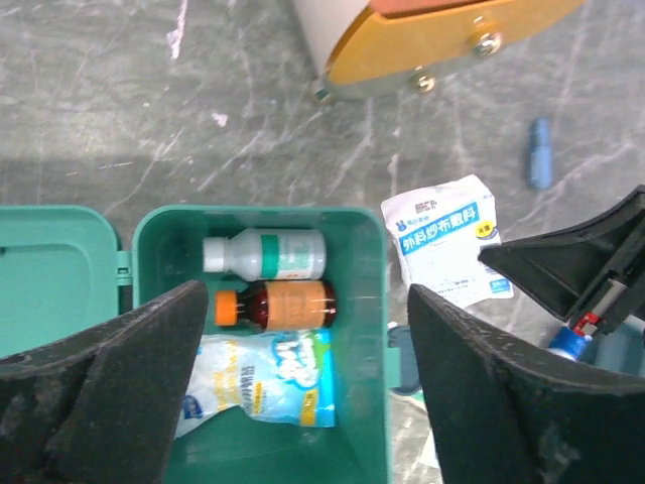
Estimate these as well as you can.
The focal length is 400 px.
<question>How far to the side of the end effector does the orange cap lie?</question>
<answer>7.9 centimetres to the left</answer>
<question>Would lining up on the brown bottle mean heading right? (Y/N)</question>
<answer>N</answer>
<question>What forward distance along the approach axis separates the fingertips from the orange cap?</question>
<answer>8.7 centimetres</answer>
